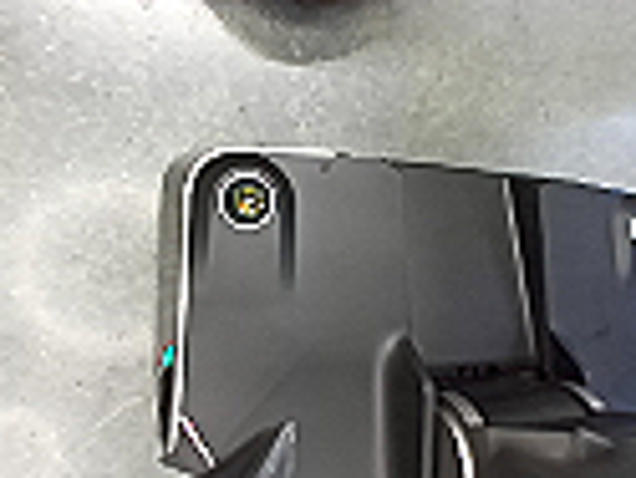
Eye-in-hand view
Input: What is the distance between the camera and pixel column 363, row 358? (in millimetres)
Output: That's 464 millimeters.
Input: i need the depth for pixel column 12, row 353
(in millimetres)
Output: Roughly 669 millimeters.
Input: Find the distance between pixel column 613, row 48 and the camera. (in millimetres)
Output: Pixel column 613, row 48 sits about 999 millimeters away.
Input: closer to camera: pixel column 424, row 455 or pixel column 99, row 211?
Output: Closer: pixel column 424, row 455
